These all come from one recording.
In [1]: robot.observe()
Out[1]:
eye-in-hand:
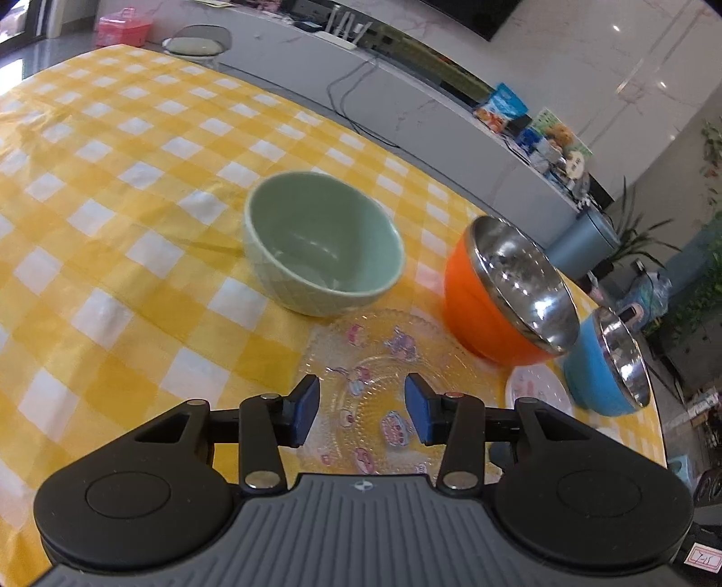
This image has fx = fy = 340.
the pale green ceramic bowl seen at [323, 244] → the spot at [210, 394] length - 120 mm
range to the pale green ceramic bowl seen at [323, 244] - 220 mm
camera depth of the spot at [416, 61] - 1314 mm
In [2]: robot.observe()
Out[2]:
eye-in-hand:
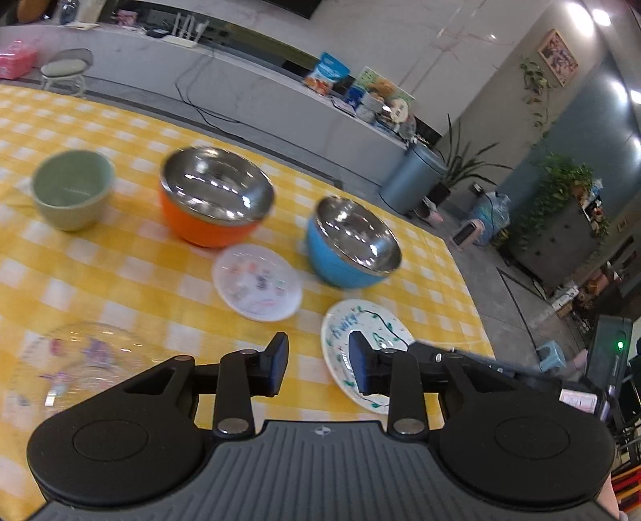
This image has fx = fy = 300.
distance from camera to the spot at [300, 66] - 1437 mm
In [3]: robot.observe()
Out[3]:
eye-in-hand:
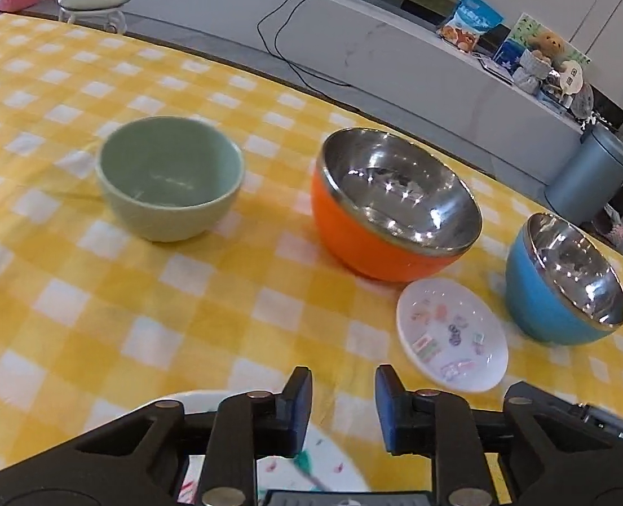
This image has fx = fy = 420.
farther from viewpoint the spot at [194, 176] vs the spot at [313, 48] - the spot at [313, 48]
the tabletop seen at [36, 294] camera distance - 207 mm
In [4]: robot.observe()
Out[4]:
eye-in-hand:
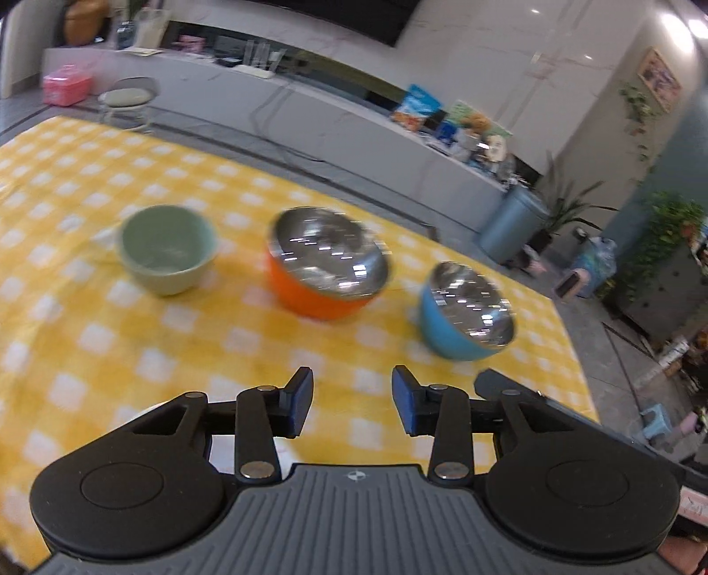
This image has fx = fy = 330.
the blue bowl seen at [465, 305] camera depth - 387 mm
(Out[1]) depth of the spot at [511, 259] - 262 mm
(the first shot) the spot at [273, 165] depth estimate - 273 mm
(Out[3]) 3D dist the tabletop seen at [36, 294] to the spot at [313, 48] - 1475 mm
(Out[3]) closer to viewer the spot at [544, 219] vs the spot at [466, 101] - the spot at [544, 219]
